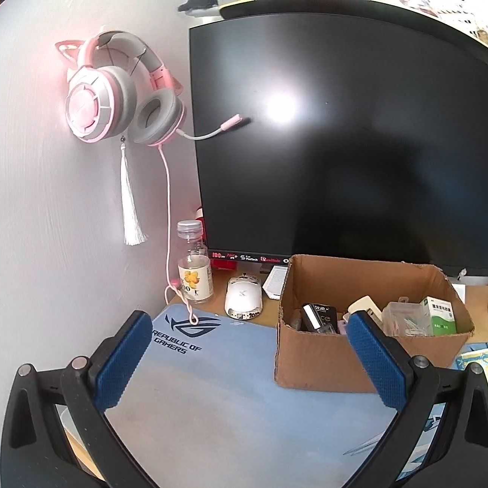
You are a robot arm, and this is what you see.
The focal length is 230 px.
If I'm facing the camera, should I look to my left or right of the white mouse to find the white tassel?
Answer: Right
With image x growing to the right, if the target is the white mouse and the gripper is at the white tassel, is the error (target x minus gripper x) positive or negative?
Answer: Positive
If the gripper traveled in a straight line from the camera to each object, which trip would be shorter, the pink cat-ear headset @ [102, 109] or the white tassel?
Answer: The pink cat-ear headset
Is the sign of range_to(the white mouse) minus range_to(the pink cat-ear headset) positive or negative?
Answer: Positive
